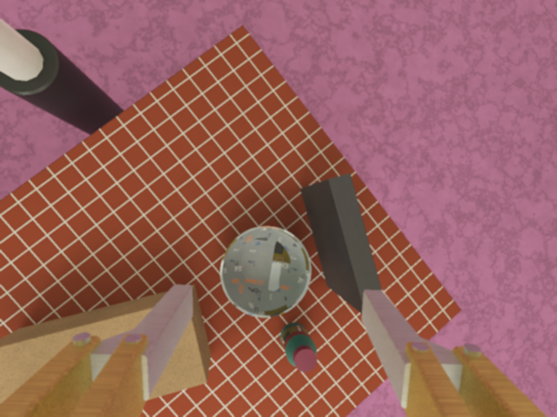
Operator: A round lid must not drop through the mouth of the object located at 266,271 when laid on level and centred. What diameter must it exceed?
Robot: approx. 11.8 cm
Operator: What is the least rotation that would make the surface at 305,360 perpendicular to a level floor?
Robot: approx. 90 degrees
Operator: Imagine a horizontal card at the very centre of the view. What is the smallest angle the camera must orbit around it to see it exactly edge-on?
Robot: approx. 82 degrees
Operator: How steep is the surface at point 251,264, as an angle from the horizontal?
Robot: approx. 0 degrees
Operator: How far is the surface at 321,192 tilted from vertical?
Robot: approx. 0 degrees
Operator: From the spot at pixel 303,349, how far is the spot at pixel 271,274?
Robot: approx. 12.2 cm
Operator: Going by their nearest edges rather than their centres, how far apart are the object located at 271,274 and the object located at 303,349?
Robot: approx. 4.0 cm
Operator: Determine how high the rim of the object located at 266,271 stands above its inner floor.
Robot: approx. 6.3 cm
